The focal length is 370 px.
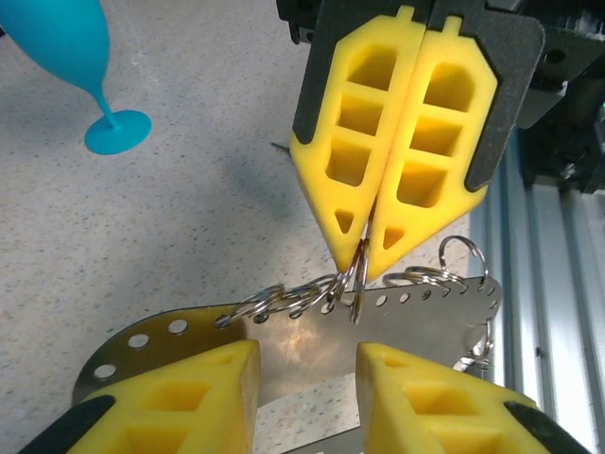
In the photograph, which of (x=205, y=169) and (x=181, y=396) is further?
(x=205, y=169)

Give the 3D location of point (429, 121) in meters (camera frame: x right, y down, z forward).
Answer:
(0.031, -0.025, 0.089)

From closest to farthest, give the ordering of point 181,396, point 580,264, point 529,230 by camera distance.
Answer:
1. point 181,396
2. point 580,264
3. point 529,230

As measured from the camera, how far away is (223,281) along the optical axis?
0.978ft

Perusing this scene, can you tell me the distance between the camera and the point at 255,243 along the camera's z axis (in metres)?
0.318

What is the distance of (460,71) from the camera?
87 millimetres

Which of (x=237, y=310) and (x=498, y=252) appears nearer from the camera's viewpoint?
(x=237, y=310)

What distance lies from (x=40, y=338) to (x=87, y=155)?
20.5 centimetres

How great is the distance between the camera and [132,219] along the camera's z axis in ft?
1.121

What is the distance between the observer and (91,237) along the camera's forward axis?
0.331m

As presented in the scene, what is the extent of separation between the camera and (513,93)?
85mm

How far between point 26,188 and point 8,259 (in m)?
0.087

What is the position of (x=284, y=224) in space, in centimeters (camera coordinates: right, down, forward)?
(-1.6, -0.2, 32.8)

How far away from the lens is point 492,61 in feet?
0.278

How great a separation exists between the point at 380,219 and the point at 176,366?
0.058 metres

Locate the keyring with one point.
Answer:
[439, 275]

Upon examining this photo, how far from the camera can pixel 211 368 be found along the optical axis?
0.247 feet

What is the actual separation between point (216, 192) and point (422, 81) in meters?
0.291
